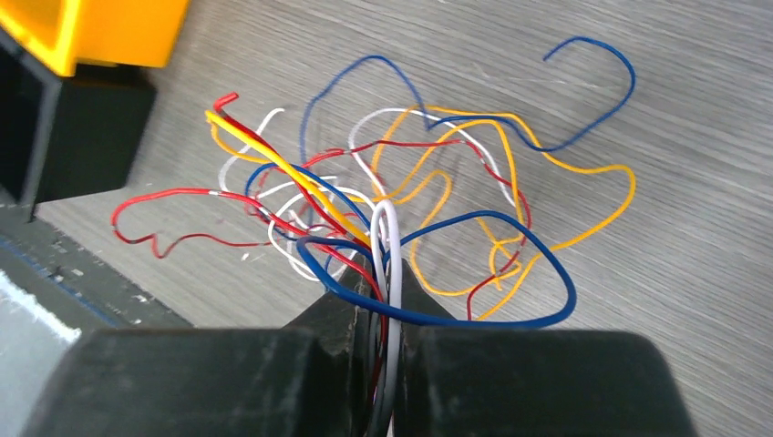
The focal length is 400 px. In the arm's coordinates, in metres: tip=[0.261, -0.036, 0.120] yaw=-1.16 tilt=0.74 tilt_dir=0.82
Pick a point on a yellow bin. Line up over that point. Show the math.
Yellow bin: pixel (108, 32)
Where the gripper would land: (443, 212)
Offset right in the image ≈ -0.205 m
Offset up in the image ≈ 0.111 m
Image right, in the arm's axes = (cos(yaw), sin(yaw)) = (cos(-1.16), sin(-1.16)) = (0.399, -0.917)
Image up, in the arm's axes = (-sin(yaw), cos(yaw)) = (0.917, 0.399)
Move = offset right × image right + offset up × image up = -0.205 × (0.399, -0.917) + 0.111 × (0.917, 0.399) = (0.020, 0.232) m
Target = tip + move = (0.261, -0.036) + (0.020, 0.232) = (0.281, 0.196) m
Length of the move = √(0.020² + 0.232²) = 0.233 m
Lined up before the move (within 0.02 m)? 0.233 ≥ 0.02, so no
